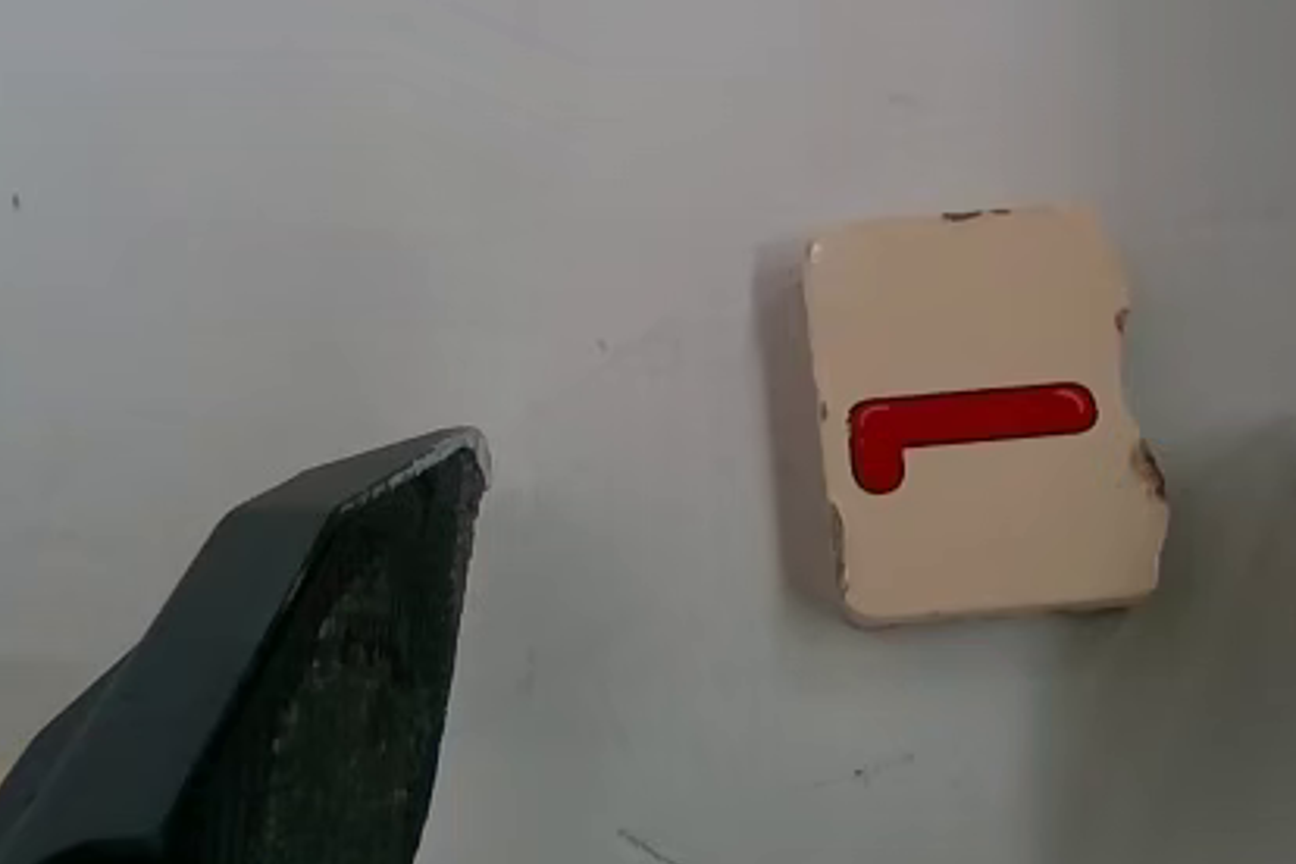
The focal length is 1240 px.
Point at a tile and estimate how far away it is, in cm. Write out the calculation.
Pixel: (993, 486)
Edges: (966, 215), (1007, 610)
Apparent size = √((1007 - 966)² + (610 - 215)²) = 397 px
Actual size ≈ 3.4 cm
Distance from the camera = focal length × actual size / apparent size = 1240 × 3.4 / 397 = 10.6 cm
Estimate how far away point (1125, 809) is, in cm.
9.4
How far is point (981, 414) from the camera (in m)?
0.102
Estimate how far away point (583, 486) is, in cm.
10.5
